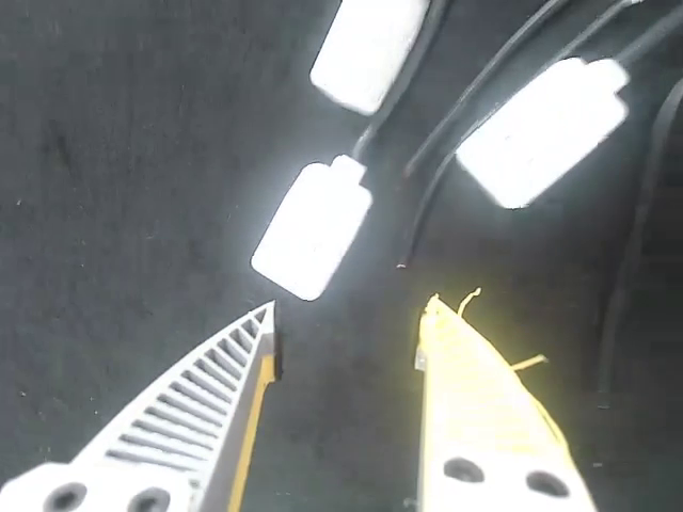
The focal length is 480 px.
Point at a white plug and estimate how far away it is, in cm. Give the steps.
Position in the image: (570, 107)
Edge pixels: (519, 91), (580, 159)
Size in pixels = sqrt((580 - 519)^2 + (159 - 91)^2) = 91 px
Real size: about 3.2 cm
Distance from the camera = focal length * real size / size in pixels = 480 * 3.2 / 91 = 16.9 cm
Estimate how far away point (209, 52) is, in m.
0.216
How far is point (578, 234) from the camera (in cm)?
18.0
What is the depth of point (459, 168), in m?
0.188
